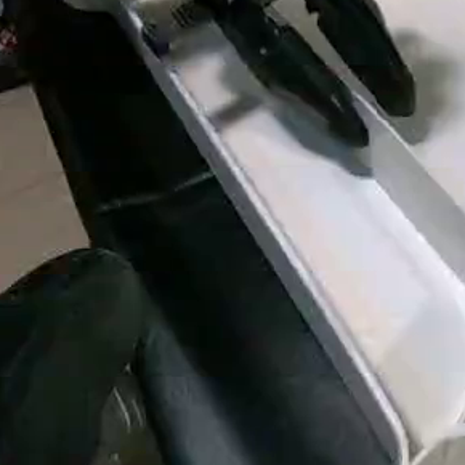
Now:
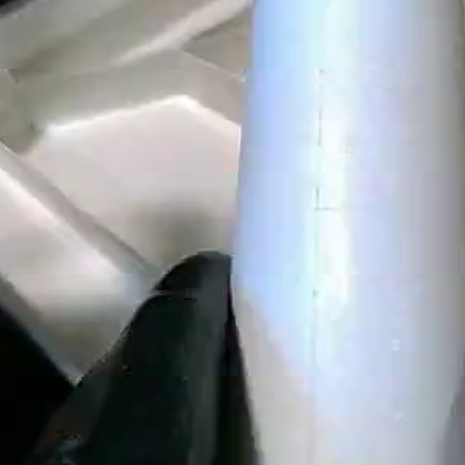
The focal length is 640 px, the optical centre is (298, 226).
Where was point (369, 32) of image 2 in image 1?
out of view
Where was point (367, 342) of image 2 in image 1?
out of view
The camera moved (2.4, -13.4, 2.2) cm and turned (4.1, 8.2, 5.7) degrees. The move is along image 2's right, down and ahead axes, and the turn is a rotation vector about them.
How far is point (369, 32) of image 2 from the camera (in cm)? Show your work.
Same point in image 1: out of view, so can't triangulate
Depth: about 10.1 cm
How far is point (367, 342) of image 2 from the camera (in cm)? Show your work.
Same point in image 1: out of view, so can't triangulate
Depth: about 8.8 cm
